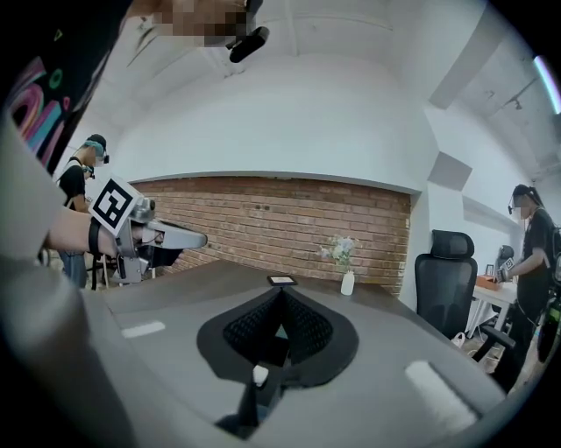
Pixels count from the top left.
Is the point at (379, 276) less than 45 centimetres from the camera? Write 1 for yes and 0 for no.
0
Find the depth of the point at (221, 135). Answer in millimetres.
Around 918 millimetres.
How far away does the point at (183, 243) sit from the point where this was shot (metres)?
Around 0.180 metres.
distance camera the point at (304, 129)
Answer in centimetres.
Around 78.6 centimetres.
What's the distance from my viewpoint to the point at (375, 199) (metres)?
Around 0.789 metres.
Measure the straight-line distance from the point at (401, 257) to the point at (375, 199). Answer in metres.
Around 0.452 metres.
